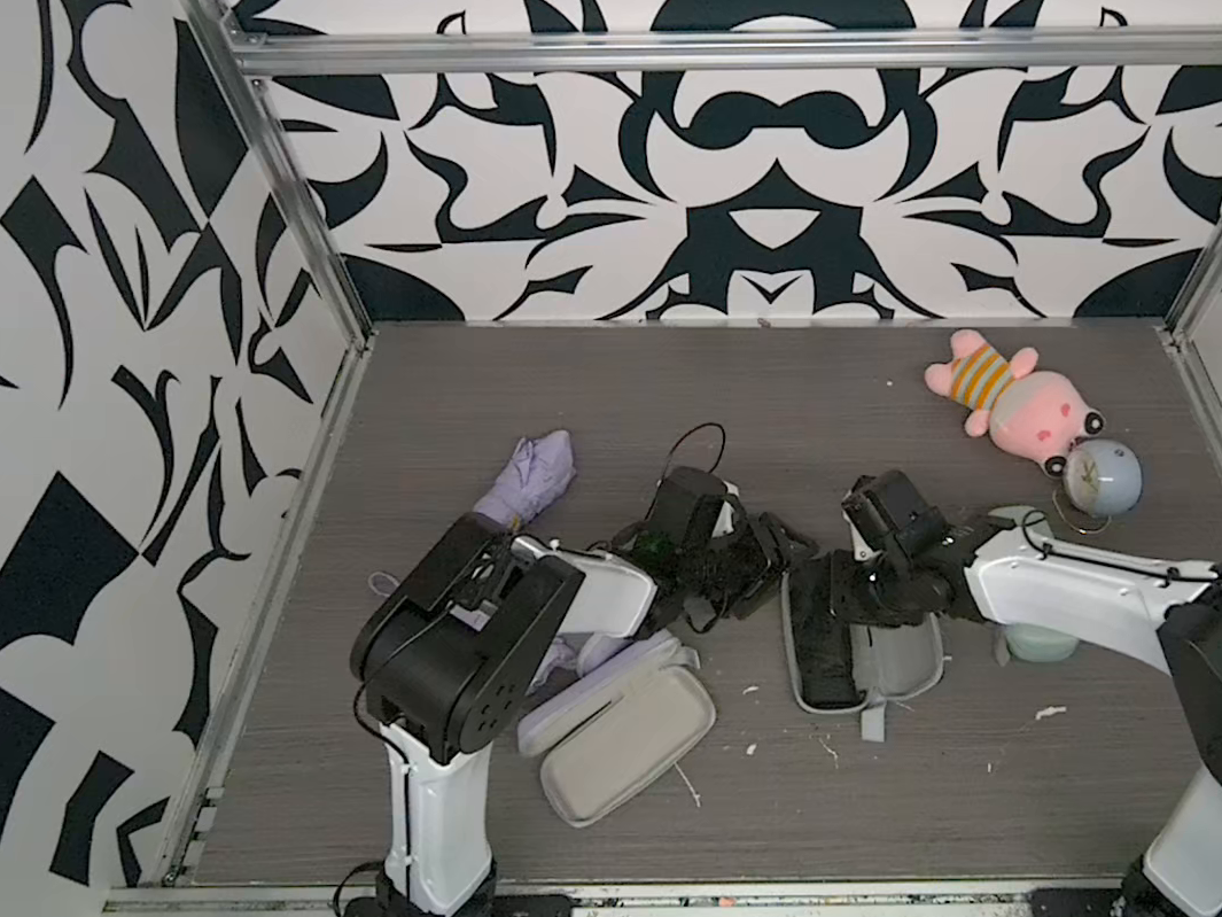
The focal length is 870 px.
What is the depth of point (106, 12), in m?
0.771
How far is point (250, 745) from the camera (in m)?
0.874
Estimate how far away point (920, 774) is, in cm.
84.6
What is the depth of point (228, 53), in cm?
93.2
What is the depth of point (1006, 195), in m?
1.125
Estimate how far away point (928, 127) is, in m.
1.052
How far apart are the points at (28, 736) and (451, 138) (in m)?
0.720
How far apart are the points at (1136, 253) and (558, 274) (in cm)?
78.6
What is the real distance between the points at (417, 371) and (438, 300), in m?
0.117
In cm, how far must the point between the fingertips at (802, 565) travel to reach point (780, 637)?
8.3
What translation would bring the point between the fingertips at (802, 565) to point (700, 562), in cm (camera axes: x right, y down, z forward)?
-10.7, -2.3, -12.1
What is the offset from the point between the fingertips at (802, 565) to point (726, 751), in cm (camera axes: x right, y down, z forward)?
-8.2, 16.7, -9.5
